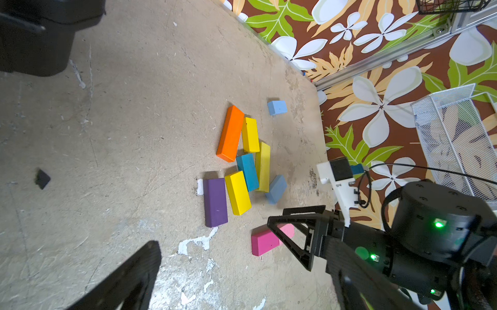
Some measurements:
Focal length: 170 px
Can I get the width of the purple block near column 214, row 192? 3.1cm
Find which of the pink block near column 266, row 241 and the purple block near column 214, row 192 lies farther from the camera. The farther one is the pink block.
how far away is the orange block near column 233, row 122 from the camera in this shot It's about 29.4cm away.
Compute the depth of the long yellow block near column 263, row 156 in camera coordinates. About 33.9cm from the camera.
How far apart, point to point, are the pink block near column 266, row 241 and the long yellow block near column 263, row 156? The distance is about 14.3cm.
